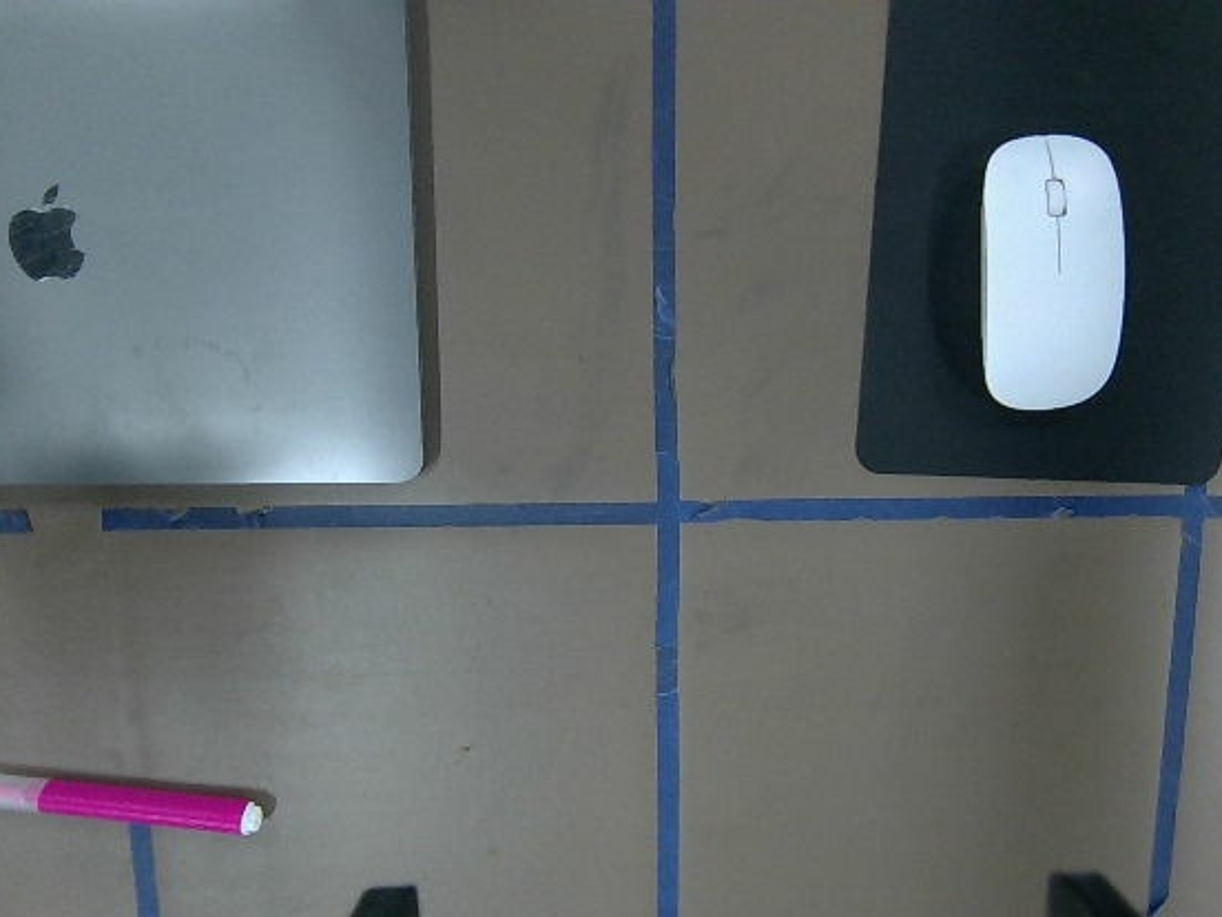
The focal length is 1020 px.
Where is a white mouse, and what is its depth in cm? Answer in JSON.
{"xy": [1052, 209], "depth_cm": 41.5}
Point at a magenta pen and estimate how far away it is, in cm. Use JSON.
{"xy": [151, 807], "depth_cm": 46.6}
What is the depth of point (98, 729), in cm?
46.9
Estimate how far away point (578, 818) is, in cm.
48.3
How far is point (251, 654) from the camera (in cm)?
46.5
